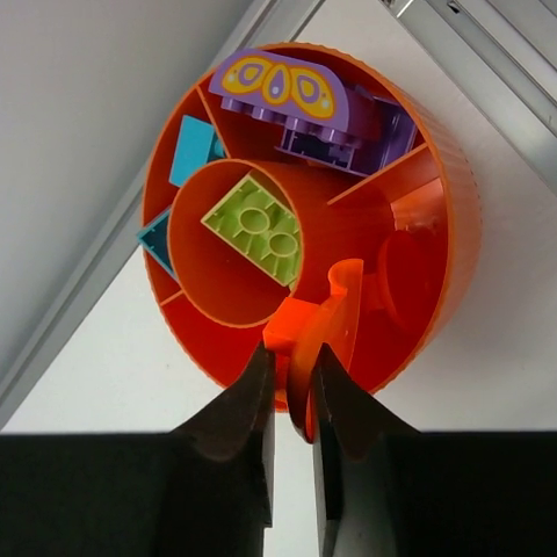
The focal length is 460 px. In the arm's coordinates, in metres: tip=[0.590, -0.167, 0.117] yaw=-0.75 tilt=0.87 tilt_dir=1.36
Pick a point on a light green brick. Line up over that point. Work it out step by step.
Light green brick: pixel (250, 217)
Spot straight below the gripper: (362, 318)
Error right in the image ≈ -0.040 m
Error up in the image ≈ 0.043 m
Image right, in the arm's axes = (cos(yaw), sin(yaw)) = (cos(-0.75), sin(-0.75)) = (0.732, -0.682)
Image up, in the arm's axes = (-sin(yaw), cos(yaw)) = (0.682, 0.732)
Move = error right × image right + error up × image up = -0.040 × (0.732, -0.682) + 0.043 × (0.682, 0.732) = (0.000, 0.059) m
New position = tip + move = (0.590, -0.167) + (0.000, 0.059) = (0.590, -0.108) m
Distance to move = √(0.000² + 0.059²) = 0.059 m
Lined up to begin with (within 0.02 m)? 0.059 ≥ 0.02, so no
